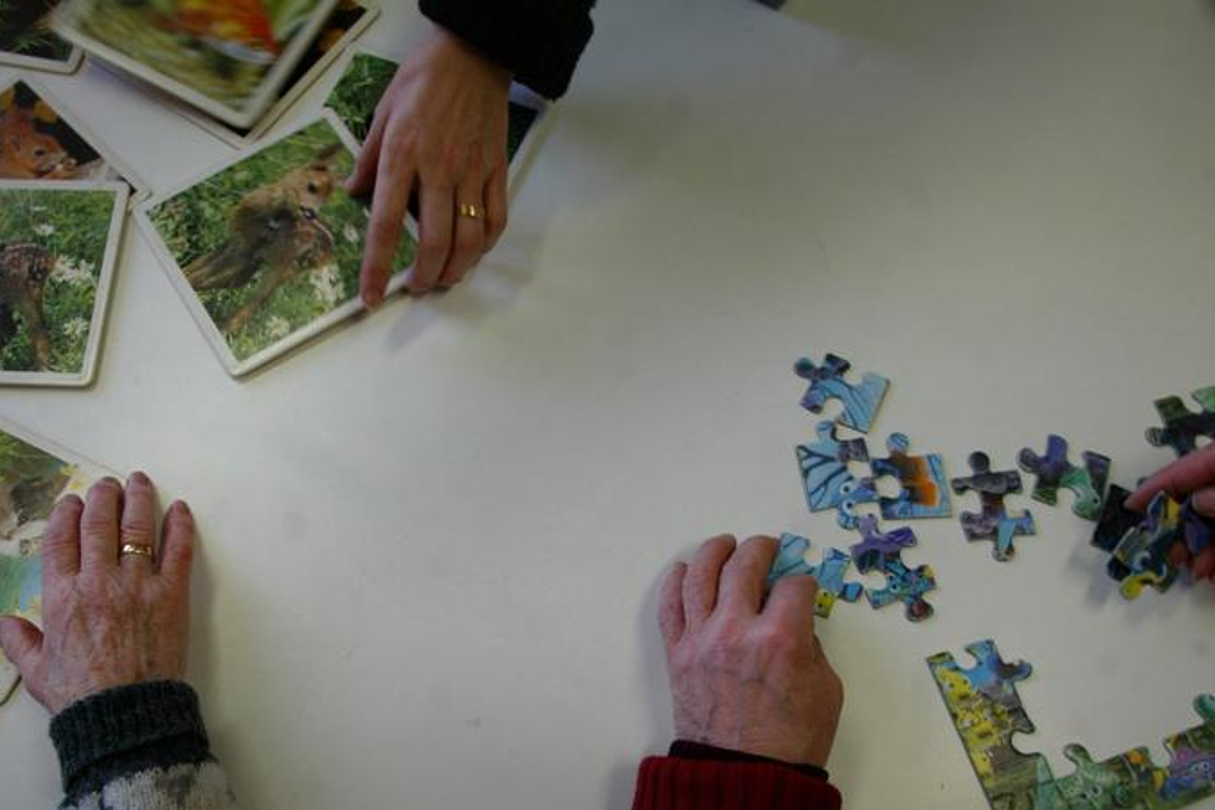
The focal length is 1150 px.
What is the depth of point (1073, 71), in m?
0.770
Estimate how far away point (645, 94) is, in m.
0.756
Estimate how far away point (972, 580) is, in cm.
63.2
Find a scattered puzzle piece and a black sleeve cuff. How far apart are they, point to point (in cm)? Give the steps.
Scattered puzzle piece: pixel (1196, 422), depth ≈ 66.4 cm
Black sleeve cuff: pixel (126, 733), depth ≈ 56.2 cm
Offset across the image ≈ 60.8 cm
Depth offset = 66.4 - 56.2 = 10.2 cm
Distance = √(offset across the image² + depth offset²) = √(60.8² + 10.2²) = 61.6 cm
